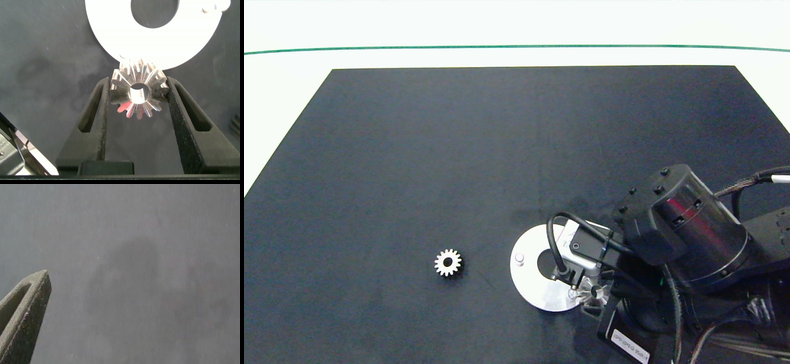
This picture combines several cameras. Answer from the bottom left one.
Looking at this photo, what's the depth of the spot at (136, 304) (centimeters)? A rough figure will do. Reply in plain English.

Its depth is about 37 cm.

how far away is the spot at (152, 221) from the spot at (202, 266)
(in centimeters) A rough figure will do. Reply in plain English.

They're about 8 cm apart.

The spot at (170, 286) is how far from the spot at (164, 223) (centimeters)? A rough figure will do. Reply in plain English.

About 8 cm.

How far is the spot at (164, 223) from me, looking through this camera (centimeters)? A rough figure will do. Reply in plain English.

It's roughly 40 cm from the lens.

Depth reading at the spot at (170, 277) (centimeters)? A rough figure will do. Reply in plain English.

I'd say 37 cm.

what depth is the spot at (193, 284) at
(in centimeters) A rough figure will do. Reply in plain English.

Approximately 37 cm.

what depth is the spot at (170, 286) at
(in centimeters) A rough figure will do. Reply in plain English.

Depth: 37 cm.

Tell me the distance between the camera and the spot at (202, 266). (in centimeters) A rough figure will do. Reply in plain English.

Close to 37 cm.

